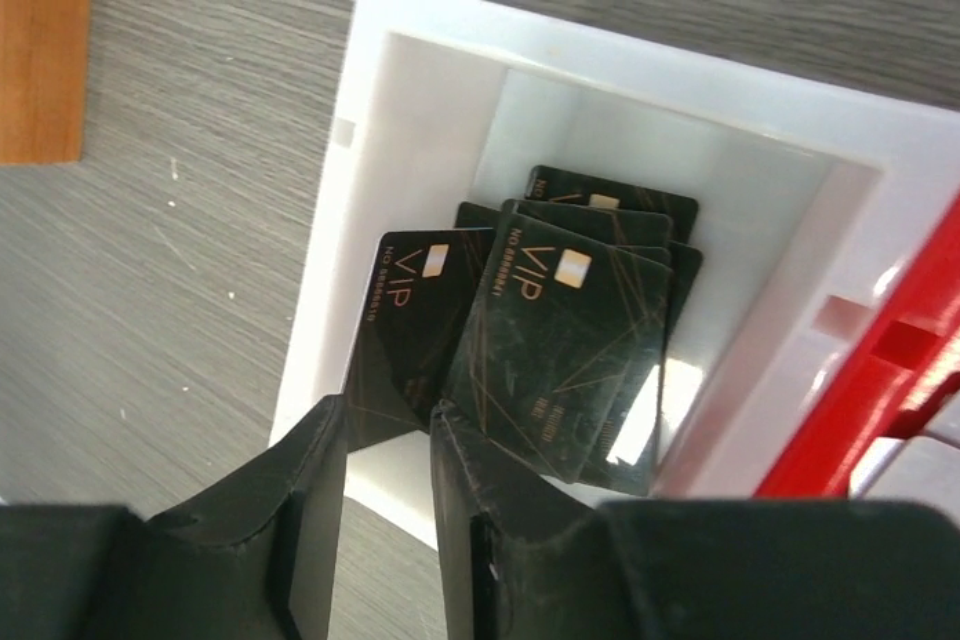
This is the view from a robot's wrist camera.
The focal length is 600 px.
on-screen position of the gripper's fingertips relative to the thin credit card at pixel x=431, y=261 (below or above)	below
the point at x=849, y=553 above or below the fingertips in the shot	below
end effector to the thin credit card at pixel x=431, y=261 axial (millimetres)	59
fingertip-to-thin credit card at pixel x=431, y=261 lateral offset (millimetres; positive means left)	-14
